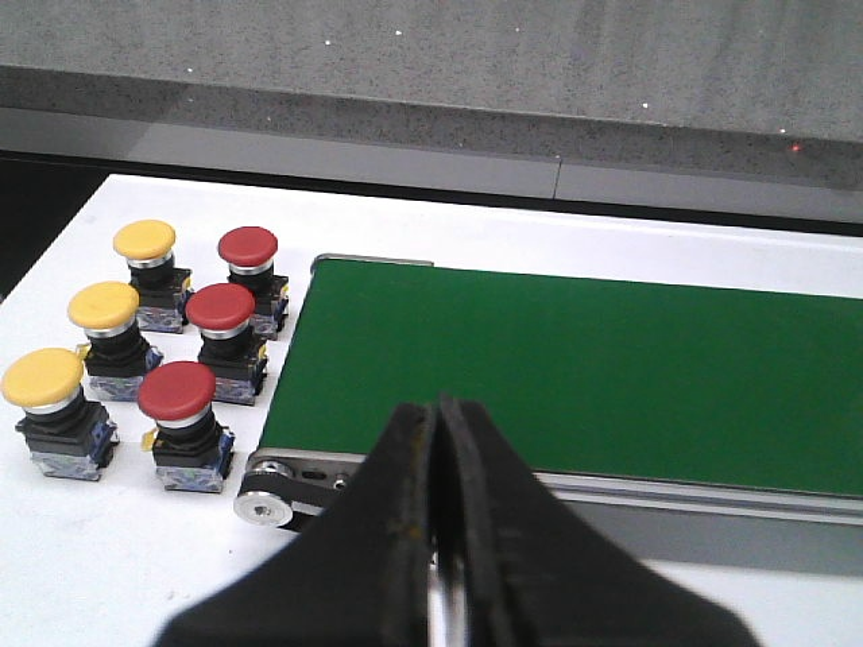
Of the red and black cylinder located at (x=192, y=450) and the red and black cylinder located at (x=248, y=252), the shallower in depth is the red and black cylinder located at (x=192, y=450).
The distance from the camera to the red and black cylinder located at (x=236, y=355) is forty centimetres.
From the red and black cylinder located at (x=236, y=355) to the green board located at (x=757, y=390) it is thirty centimetres.
